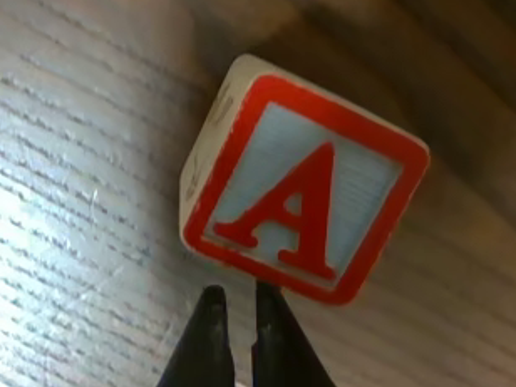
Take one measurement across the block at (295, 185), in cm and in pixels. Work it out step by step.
True size ≈ 2.9 cm
Edges: (253, 274), (338, 97)
Size in the image = sqrt((338 - 253)^2 + (274 - 97)^2) = 196 px
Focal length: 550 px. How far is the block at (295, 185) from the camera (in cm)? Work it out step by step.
Depth = focal length * true size / size in the image = 550 * 2.9 / 196 = 8.1 cm
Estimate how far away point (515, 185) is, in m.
0.115
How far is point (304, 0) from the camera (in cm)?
10.3
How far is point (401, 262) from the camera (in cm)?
11.7
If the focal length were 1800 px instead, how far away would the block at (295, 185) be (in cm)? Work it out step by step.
Depth = focal length * true size / size in the image = 1800 * 2.9 / 196 = 26.6 cm
